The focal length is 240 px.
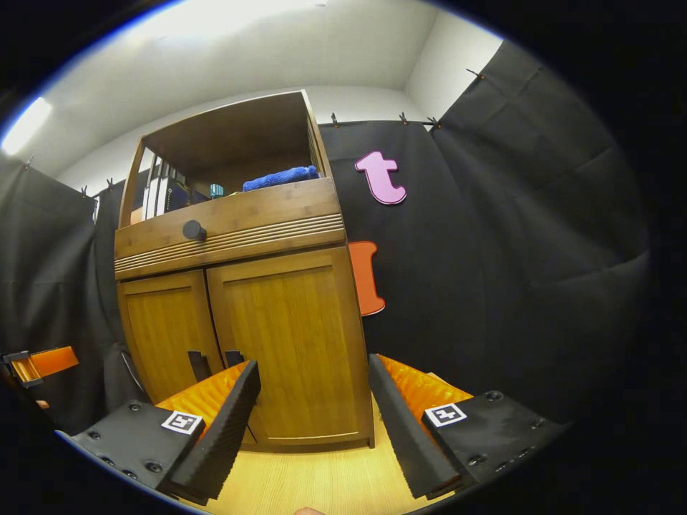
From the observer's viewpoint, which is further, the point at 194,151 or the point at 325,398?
the point at 194,151

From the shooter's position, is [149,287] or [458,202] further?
[458,202]

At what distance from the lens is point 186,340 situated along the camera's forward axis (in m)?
0.366

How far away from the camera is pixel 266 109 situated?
59.7 cm

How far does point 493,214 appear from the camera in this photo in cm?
86.8

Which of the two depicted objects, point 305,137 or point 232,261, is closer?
point 232,261

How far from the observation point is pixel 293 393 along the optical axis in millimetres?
376

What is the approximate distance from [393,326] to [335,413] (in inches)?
22.57

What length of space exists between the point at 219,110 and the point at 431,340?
4.293ft

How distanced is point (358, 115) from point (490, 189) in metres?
0.870

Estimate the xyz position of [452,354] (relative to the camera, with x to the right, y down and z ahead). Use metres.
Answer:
(0.526, 0.495, 0.889)

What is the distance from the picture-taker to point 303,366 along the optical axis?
1.269ft

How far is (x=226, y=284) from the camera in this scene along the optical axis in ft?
1.290

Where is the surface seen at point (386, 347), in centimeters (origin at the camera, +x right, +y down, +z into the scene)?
(19.6, 42.9, 89.0)

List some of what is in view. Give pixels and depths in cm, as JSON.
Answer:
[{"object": "cabinet", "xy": [248, 286], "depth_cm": 39.7}]

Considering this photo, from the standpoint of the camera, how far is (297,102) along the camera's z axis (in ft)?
1.977

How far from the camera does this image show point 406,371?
0.118 meters

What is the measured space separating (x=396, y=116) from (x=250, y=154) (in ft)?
3.108
